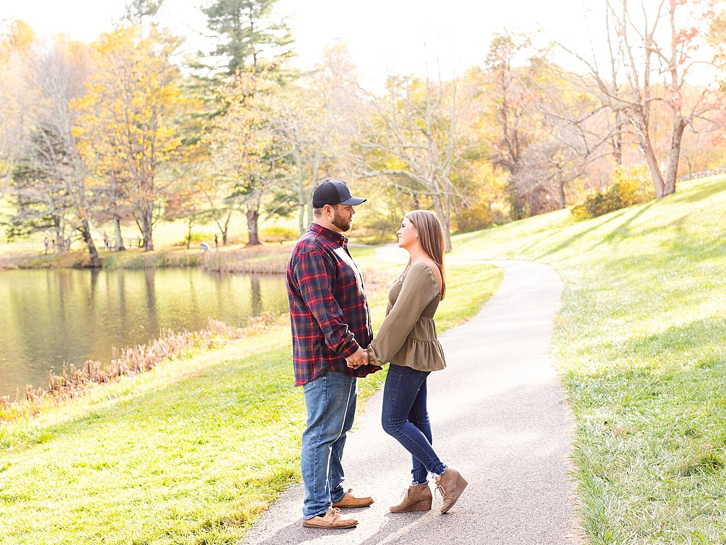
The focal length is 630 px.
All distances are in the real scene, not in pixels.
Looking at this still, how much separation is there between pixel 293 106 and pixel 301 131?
128 centimetres

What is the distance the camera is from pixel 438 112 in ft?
111

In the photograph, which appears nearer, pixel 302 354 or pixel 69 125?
pixel 302 354

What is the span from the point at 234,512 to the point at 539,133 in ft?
137

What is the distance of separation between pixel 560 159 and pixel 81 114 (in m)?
31.0

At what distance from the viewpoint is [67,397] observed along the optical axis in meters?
10.8

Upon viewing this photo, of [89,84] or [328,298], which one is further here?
[89,84]

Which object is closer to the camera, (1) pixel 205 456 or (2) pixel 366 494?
(2) pixel 366 494

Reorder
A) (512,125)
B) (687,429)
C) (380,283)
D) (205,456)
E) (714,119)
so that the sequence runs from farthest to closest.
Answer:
(512,125) → (714,119) → (380,283) → (205,456) → (687,429)

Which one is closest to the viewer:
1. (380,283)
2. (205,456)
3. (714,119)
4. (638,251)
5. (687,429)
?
(687,429)

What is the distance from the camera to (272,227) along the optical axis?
1893 inches

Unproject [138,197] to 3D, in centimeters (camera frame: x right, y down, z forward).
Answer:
(-1418, -476, 3987)

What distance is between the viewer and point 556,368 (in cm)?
764

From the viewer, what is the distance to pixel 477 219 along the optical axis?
44.7 metres

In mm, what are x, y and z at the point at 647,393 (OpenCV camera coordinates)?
(2859, 1211, 6248)

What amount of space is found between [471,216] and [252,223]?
605 inches

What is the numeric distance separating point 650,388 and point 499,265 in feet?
53.5

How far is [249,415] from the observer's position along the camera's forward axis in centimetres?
733

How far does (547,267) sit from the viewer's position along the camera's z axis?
65.6 feet

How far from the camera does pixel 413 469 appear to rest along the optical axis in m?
4.37

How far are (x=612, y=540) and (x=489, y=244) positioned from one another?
2872 cm

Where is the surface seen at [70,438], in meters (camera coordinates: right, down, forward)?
(-3.53, 2.00, 7.64)

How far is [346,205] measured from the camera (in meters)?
4.22
